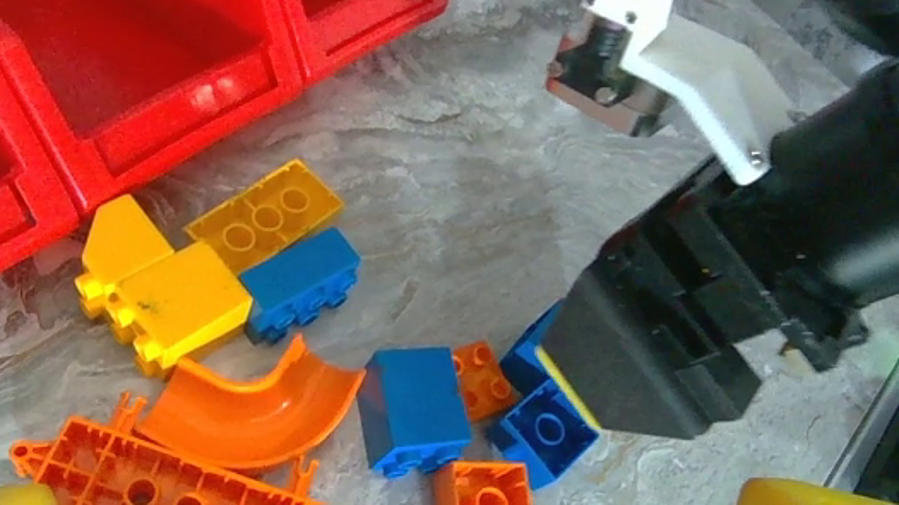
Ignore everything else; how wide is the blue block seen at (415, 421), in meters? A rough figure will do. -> 0.04 meters
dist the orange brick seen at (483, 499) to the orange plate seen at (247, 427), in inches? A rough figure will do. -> 4 inches
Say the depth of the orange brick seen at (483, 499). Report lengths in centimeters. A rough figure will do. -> 26 centimeters
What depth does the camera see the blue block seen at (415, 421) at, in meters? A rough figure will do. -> 0.25 meters
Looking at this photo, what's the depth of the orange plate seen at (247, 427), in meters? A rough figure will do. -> 0.25 meters
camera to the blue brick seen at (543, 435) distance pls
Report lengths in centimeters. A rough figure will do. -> 28 centimeters
